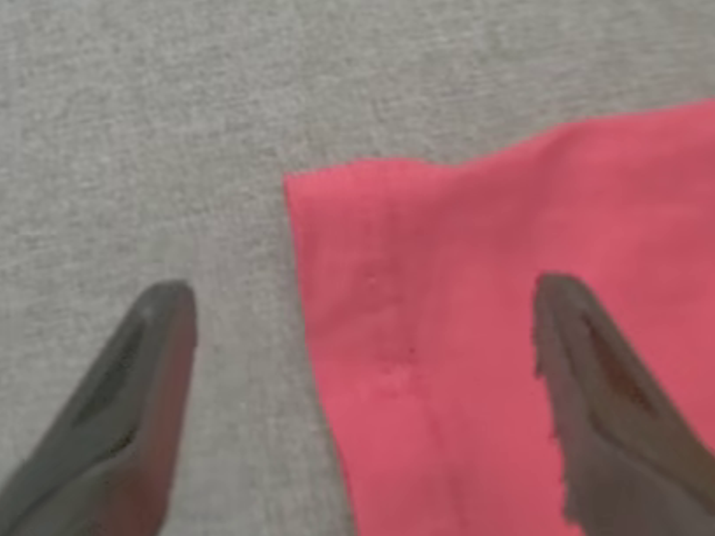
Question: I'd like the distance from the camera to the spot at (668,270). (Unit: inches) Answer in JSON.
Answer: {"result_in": 6.1}

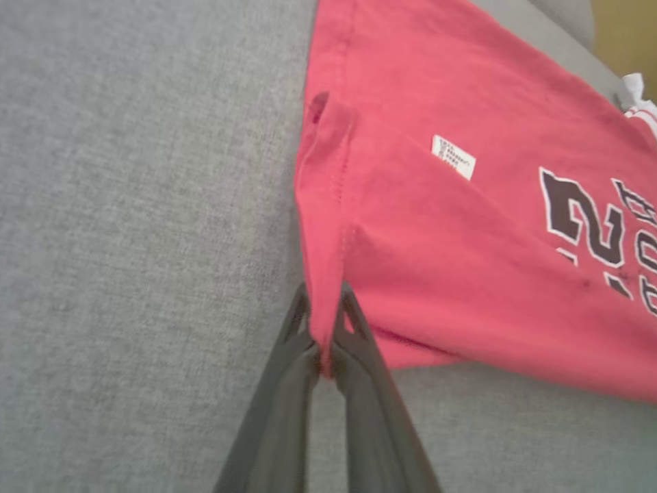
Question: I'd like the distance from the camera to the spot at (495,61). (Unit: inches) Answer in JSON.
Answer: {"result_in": 8.2}

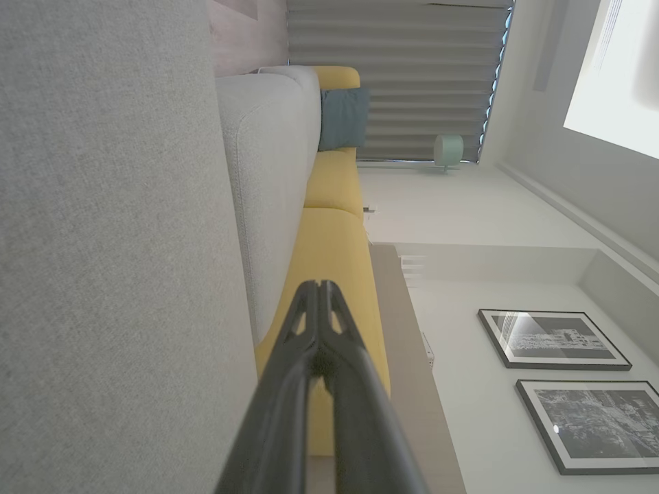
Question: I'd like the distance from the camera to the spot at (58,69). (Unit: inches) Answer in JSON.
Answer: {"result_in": 5.8}

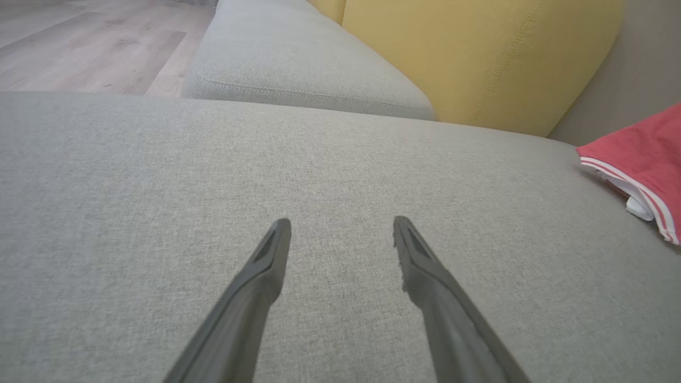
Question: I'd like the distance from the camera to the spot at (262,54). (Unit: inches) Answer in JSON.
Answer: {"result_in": 20.9}

